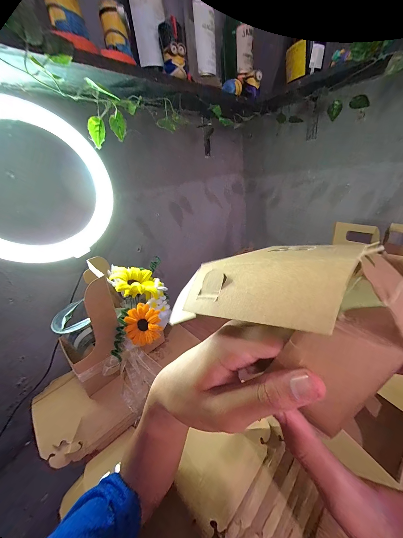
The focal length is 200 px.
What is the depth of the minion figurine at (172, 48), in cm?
39.4
